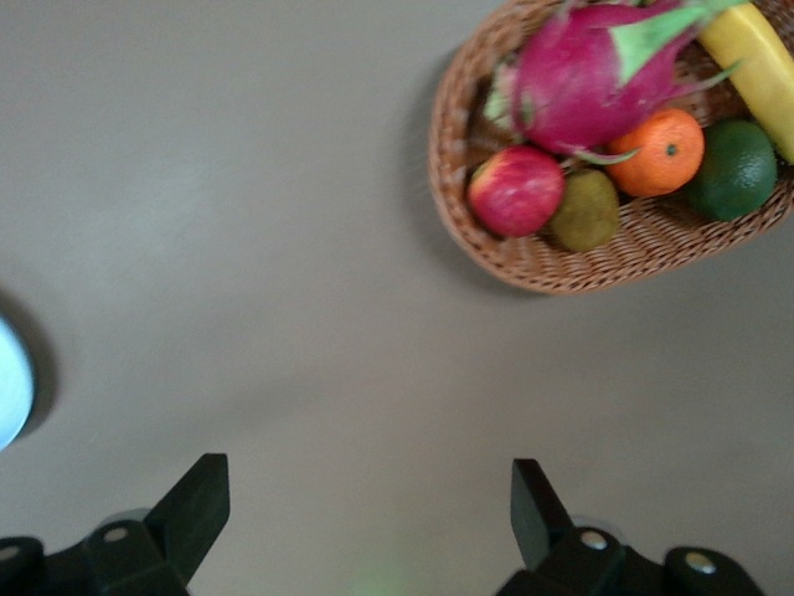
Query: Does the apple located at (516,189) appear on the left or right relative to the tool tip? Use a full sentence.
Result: The lateral correction needed for the apple located at (516,189) is to the right.
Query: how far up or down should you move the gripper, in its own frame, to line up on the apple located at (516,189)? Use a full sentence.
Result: In the gripper's frame, the vertical correction needed to align with the apple located at (516,189) is 13.1 cm up.
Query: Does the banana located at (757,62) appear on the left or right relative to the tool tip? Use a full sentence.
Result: The lateral correction needed for the banana located at (757,62) is to the right.
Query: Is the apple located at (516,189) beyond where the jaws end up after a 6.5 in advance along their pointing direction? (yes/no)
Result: Yes
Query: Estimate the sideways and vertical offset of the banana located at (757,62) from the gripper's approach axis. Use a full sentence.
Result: To center the banana located at (757,62) on the tool axis, the gripper moves 29.0 cm right and 23.2 cm up.
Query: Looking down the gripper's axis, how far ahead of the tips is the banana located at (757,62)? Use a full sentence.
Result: The axial distance from the jaws to the banana located at (757,62) is 23.3 cm.
